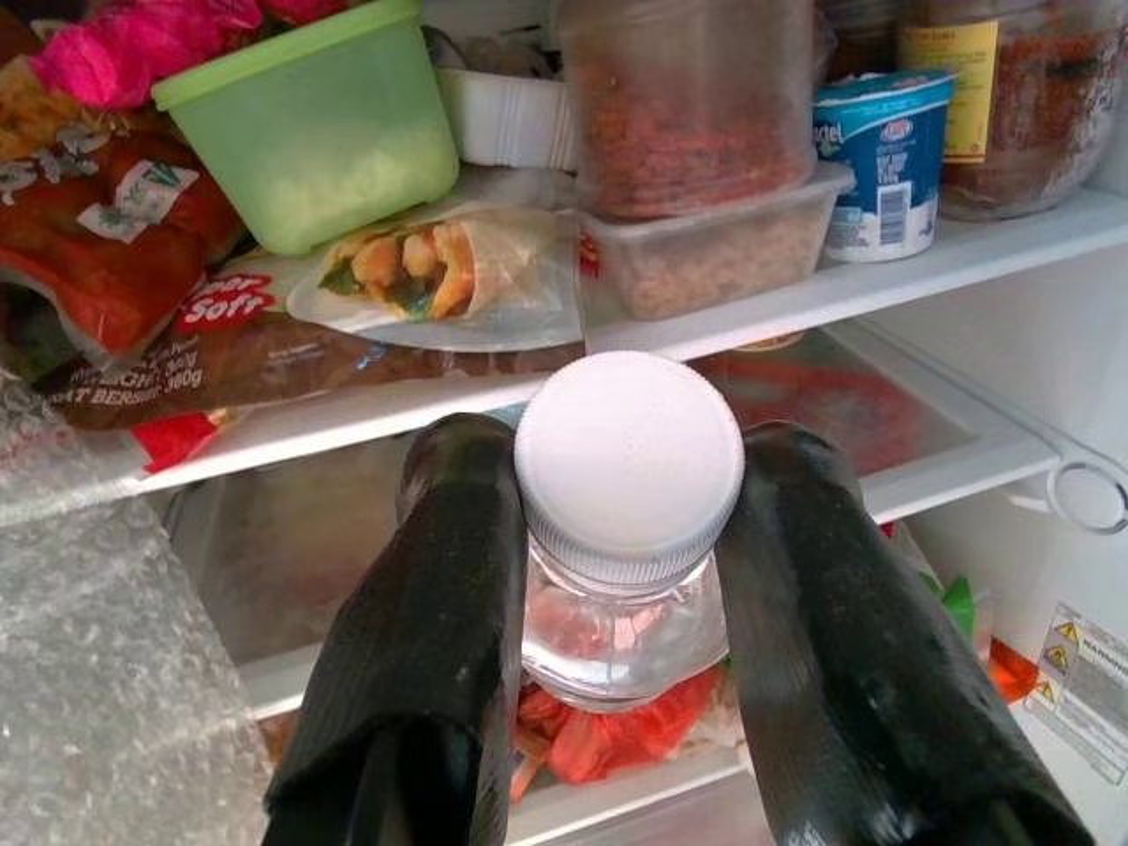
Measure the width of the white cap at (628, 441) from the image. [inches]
1.1 in
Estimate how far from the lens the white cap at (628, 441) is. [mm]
89 mm
